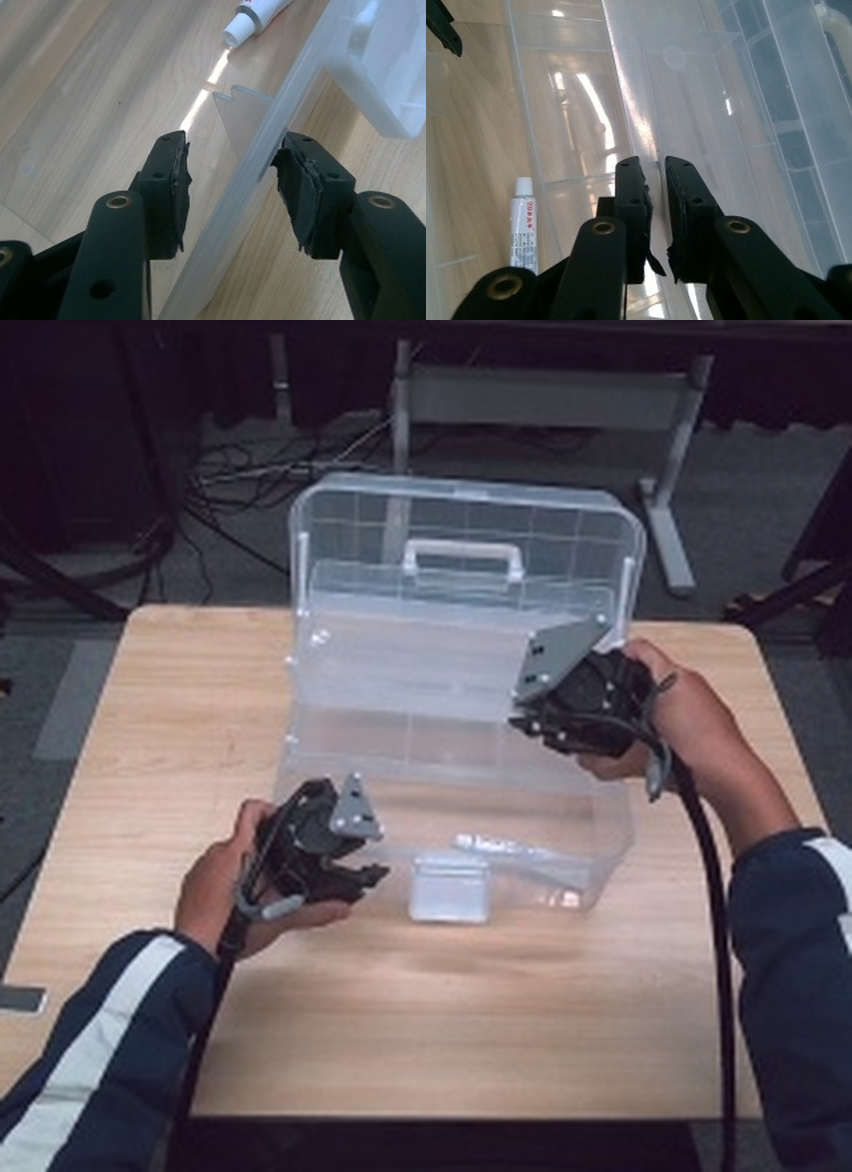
Euclidean distance the spot at pixel (522,233) to the small white tube at (524,231):
0.3 centimeters
sensor-to-spot at pixel (426,205) distance:
14.8 centimeters
range the spot at pixel (426,205) to the spot at pixel (429,214):
0.5 centimeters
farther object (the spot at pixel (429,214) | the spot at pixel (522,233)):
the spot at pixel (522,233)
